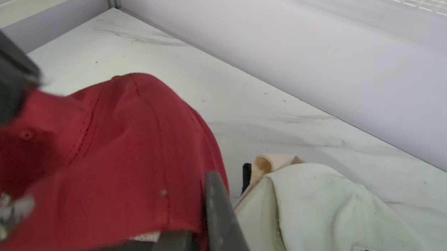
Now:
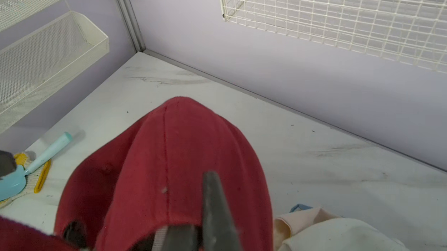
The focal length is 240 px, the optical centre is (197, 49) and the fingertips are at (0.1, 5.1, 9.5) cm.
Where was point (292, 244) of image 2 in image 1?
[273, 178]
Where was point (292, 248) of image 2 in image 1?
[274, 180]
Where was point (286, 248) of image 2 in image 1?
[268, 180]
